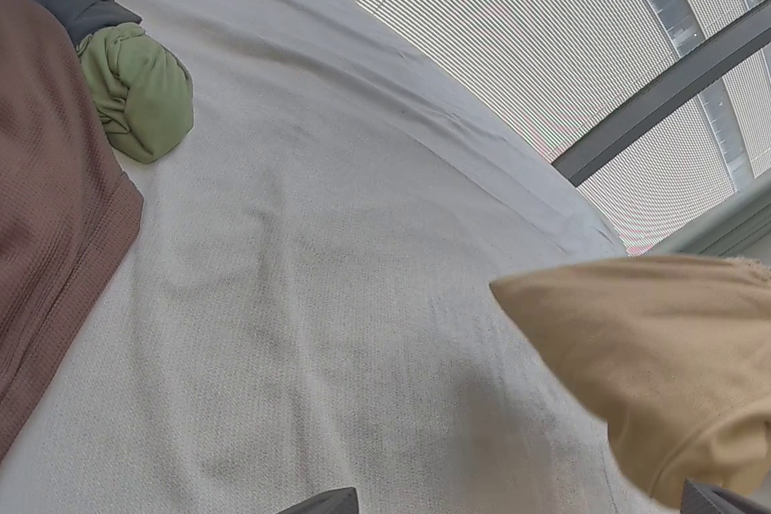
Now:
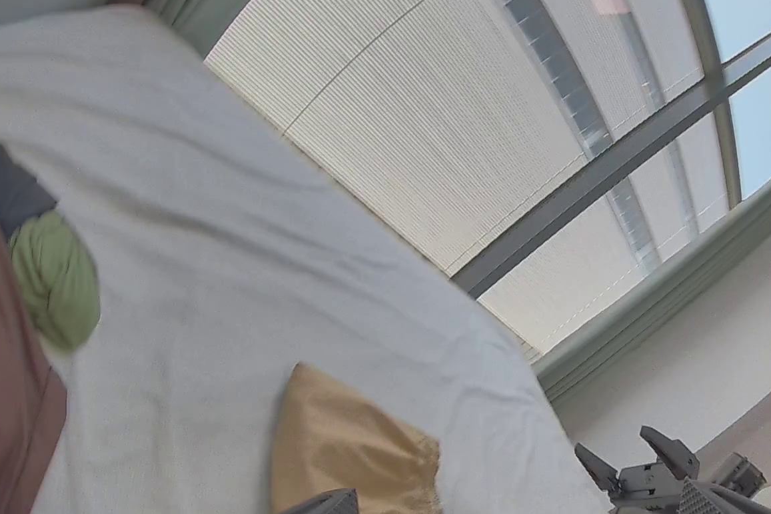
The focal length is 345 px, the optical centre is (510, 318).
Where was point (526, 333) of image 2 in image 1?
[619, 234]
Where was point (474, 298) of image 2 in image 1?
[574, 186]
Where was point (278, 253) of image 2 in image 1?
[391, 100]
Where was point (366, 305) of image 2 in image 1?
[484, 166]
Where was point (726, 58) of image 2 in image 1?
out of view
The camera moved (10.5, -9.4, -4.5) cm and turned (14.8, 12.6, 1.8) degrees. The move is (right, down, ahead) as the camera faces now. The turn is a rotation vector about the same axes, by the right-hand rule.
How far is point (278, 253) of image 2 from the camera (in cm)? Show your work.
Same point in image 1: (391, 100)
Lens distortion: too large to triangulate
Estimated depth ≈ 53.5 cm
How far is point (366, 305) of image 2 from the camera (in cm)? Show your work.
Same point in image 1: (484, 166)
Lens distortion: too large to triangulate
Estimated depth ≈ 70.9 cm
